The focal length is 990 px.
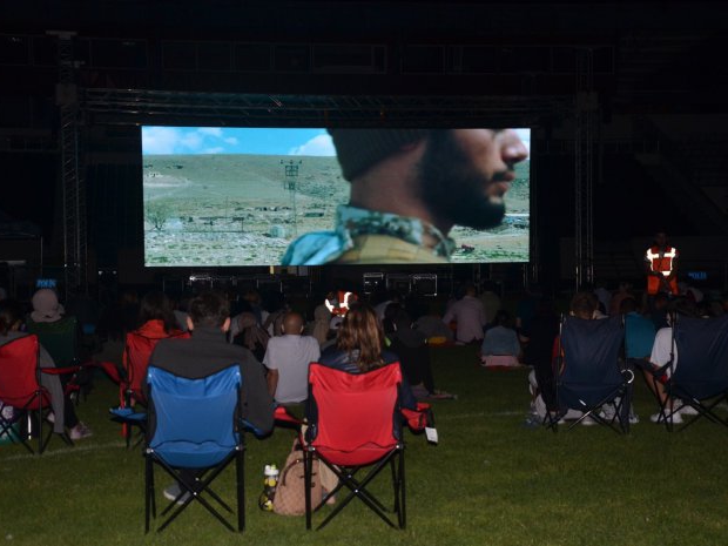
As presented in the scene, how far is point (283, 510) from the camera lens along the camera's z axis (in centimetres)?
612

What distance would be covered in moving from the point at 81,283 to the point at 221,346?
546 inches

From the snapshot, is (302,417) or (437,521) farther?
(302,417)

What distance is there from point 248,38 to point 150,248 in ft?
48.4

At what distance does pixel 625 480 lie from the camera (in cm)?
698

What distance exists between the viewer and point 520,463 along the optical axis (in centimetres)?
757

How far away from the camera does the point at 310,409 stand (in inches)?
222

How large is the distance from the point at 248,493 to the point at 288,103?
57.0 feet

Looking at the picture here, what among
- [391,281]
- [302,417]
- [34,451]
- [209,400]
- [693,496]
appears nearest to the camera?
[209,400]

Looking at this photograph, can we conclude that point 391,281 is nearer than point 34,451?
No

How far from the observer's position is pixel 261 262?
2241cm

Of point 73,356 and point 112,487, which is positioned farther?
point 73,356

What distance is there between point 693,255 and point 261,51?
16330mm

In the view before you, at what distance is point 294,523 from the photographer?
5.98 m

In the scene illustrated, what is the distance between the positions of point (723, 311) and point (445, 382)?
339cm

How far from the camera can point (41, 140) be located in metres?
33.3

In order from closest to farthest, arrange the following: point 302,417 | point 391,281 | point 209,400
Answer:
point 209,400
point 302,417
point 391,281

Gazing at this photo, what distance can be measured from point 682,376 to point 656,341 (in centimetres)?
48

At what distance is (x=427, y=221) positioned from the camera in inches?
882

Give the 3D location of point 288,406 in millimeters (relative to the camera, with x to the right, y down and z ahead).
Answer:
(-779, 1377, 10193)

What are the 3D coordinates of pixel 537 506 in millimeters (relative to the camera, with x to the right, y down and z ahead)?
(1103, 1488, 6313)

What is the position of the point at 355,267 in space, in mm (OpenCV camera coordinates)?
(-266, -177, 29921)

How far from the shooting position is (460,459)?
7772 millimetres
